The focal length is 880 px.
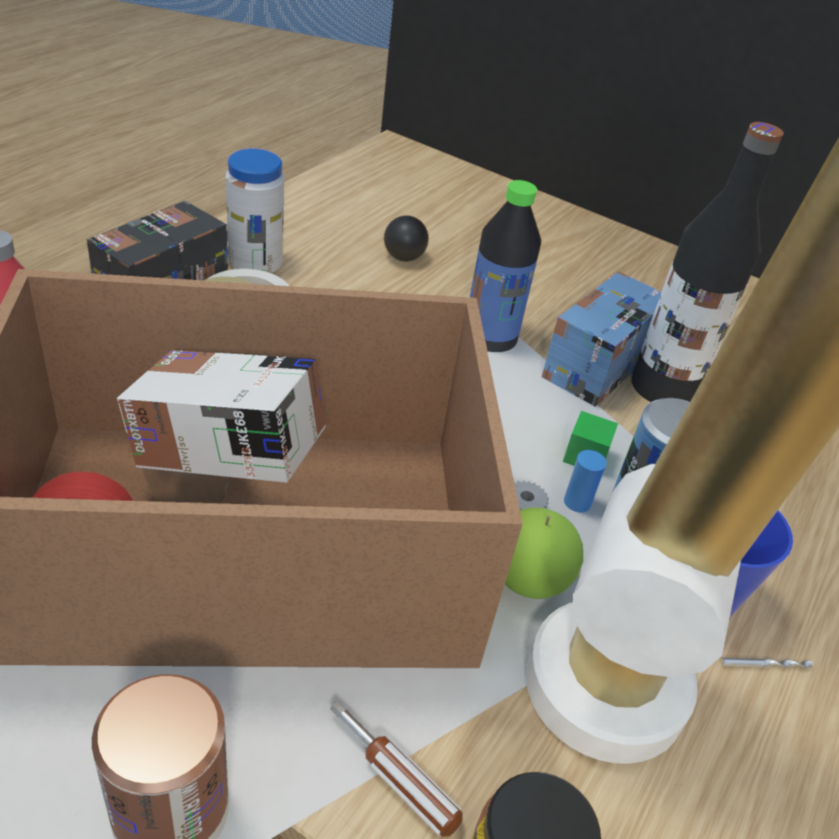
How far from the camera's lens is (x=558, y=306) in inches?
42.79

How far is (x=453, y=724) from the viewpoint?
65.2 cm

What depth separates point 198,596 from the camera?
1.986ft

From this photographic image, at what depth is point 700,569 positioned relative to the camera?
532mm

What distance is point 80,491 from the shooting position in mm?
662

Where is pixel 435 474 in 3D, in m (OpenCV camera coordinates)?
(0.016, 0.052, 0.840)

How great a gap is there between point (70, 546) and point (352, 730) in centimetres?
23.2

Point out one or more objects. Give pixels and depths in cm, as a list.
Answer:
- bottle (706, 278): 85.8 cm
- cylinder (585, 481): 80.2 cm

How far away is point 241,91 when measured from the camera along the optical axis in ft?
9.672

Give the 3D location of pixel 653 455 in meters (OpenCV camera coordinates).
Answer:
(0.198, 0.031, 0.751)

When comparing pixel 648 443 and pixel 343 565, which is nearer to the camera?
pixel 343 565

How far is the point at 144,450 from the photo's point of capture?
67.6 centimetres

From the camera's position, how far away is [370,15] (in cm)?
334.2

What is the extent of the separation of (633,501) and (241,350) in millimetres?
374

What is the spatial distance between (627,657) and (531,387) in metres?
0.428

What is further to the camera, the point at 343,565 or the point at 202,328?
the point at 202,328

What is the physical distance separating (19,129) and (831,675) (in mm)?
2591

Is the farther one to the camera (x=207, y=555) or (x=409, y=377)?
(x=409, y=377)
